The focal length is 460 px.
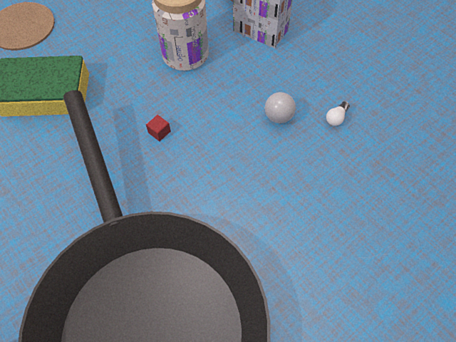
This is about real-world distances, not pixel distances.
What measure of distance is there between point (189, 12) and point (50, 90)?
0.671 feet

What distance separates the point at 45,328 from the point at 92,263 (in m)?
0.08

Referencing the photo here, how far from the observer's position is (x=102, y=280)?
50.4 centimetres

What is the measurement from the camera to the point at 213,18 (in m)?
0.71

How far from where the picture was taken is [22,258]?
522 mm

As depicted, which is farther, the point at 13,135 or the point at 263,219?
the point at 13,135

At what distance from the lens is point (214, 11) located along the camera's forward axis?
715 mm

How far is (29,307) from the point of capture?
0.45 metres

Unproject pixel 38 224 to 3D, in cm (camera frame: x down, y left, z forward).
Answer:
(6.3, 22.3, 54.2)

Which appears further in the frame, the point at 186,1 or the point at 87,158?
the point at 186,1

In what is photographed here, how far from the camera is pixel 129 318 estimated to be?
484 millimetres

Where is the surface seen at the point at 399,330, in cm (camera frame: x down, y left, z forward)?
(16.6, -17.8, 47.9)

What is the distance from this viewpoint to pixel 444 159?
1.898 feet

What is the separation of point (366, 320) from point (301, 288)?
7.4 centimetres

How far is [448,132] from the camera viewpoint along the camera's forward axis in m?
0.60

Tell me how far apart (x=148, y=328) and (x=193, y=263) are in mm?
82

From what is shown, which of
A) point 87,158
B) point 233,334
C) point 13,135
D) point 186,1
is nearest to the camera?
point 233,334

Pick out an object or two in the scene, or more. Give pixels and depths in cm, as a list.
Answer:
- ball (280, 107): 57.7 cm
- coaster (25, 26): 69.8 cm
